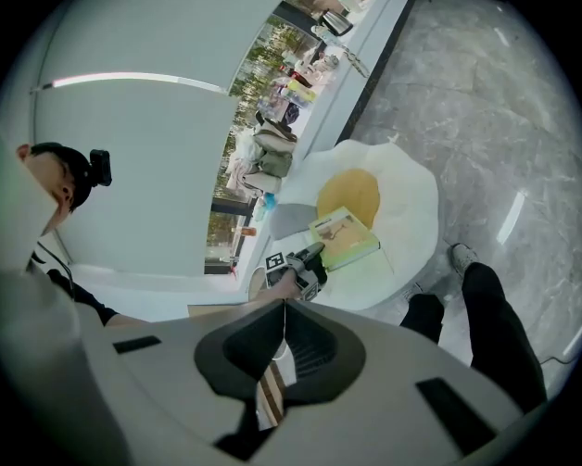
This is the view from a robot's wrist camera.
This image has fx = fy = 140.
<question>Is it the spot at pixel (x=199, y=306) or the spot at pixel (x=279, y=190) that's closer to the camera? Tell me briefly.</question>
<answer>The spot at pixel (x=279, y=190) is nearer the lens.</answer>
<question>Is it the spot at pixel (x=299, y=107) or the spot at pixel (x=388, y=297) that's closer to the camera? Tell me briefly.</question>
<answer>The spot at pixel (x=388, y=297) is nearer the lens.</answer>
<question>Is it the spot at pixel (x=187, y=216) or the spot at pixel (x=171, y=151) that's closer to the camera? Tell me briefly.</question>
<answer>The spot at pixel (x=171, y=151) is nearer the lens.</answer>
<question>What's the camera depth reading for the spot at pixel (x=242, y=227)? Tell me briefly.</question>
<answer>Close to 112.3 cm.</answer>
